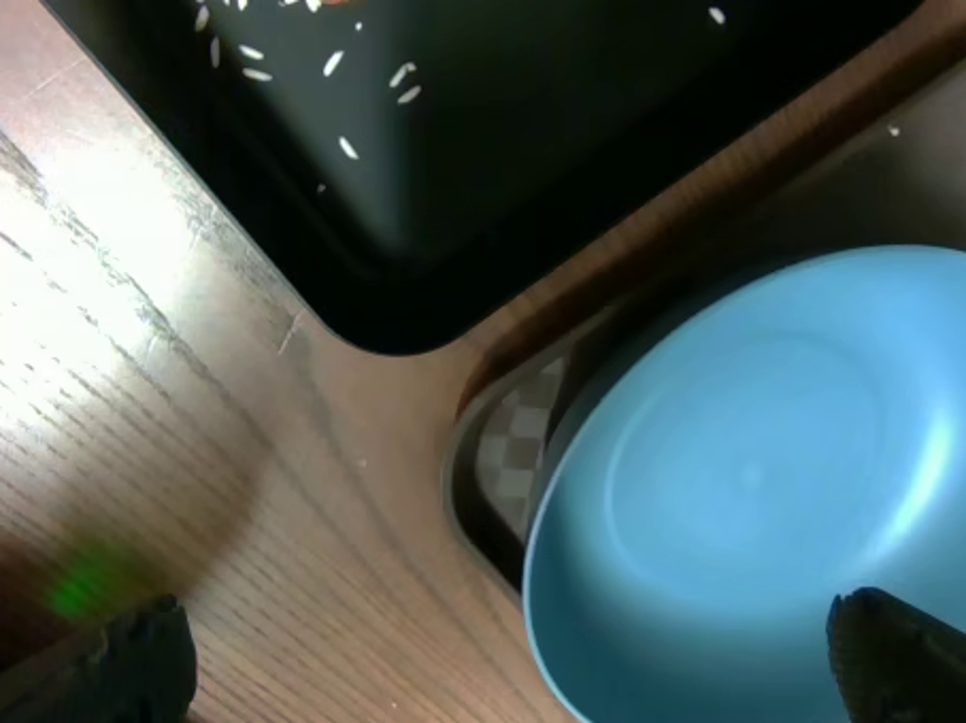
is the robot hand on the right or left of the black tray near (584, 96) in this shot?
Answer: Left
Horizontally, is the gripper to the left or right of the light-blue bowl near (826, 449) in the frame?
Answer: Left
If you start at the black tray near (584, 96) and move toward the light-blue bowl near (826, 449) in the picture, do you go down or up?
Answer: Down
